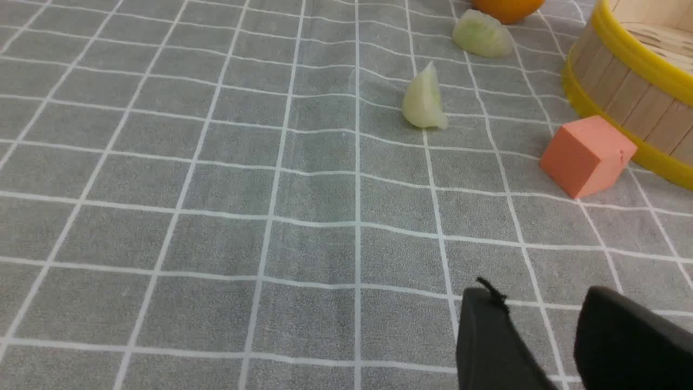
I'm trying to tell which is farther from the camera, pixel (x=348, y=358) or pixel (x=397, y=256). Pixel (x=397, y=256)
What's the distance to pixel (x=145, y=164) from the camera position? 28.1 cm
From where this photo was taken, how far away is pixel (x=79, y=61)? 33.8 cm
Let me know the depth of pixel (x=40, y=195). 25.4 cm
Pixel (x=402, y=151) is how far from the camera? 32.3 cm
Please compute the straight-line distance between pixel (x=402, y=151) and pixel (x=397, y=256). 8.8 cm
